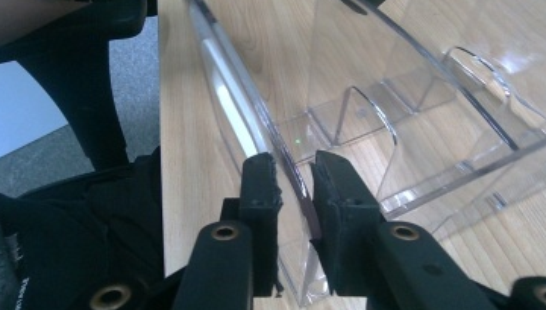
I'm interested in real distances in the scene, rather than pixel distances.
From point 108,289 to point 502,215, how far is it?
0.257 meters

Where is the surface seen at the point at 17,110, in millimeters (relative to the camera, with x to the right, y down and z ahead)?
(-802, -141, 1009)

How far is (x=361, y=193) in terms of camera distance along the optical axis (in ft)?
0.270

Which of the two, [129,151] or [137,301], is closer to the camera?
[137,301]

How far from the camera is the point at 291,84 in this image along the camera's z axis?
315 mm

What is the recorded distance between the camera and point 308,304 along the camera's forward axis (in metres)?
0.202

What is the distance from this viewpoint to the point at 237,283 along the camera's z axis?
0.057 m

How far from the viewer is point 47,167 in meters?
1.022

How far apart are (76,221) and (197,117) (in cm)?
16.1

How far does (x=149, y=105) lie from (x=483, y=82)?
1.065 metres

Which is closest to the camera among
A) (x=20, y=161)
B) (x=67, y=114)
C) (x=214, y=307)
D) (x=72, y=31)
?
(x=214, y=307)

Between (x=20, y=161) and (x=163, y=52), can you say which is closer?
(x=163, y=52)

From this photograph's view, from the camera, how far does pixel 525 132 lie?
27.8 centimetres

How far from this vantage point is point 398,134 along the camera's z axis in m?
0.275

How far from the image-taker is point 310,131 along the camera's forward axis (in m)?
0.283

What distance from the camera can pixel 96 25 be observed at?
12.43 inches

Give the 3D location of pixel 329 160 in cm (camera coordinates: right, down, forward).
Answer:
(1.7, 0.2, 10.1)

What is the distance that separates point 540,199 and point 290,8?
0.305 metres

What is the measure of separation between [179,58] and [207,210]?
0.183 metres

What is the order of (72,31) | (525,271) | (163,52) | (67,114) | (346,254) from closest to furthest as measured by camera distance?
(346,254)
(525,271)
(72,31)
(163,52)
(67,114)

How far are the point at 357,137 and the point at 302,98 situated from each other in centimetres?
6.3

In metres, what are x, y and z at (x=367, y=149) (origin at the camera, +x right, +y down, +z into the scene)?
(0.077, -0.004, 0.269)

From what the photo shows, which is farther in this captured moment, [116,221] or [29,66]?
[29,66]
